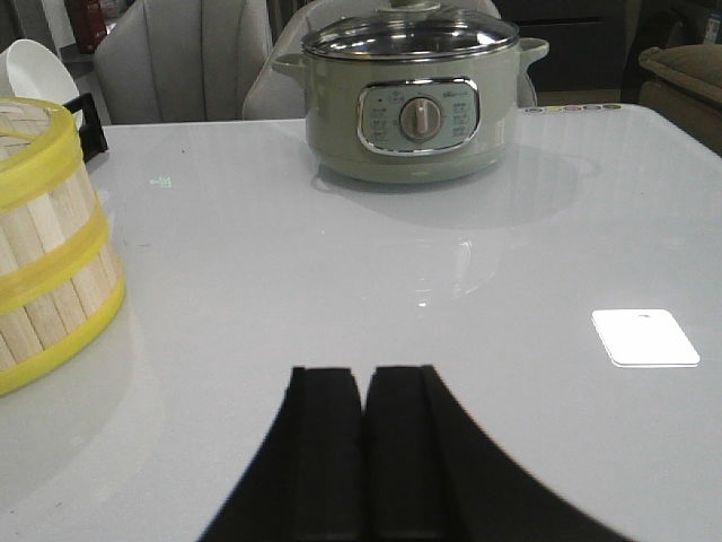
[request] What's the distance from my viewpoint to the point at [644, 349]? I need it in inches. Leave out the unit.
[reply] 14.5
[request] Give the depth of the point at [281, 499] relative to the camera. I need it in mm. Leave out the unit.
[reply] 78
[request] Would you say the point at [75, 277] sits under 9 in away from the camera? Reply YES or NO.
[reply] NO
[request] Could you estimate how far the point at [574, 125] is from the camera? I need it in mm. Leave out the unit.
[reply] 762
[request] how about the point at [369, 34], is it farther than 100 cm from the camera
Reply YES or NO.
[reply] NO
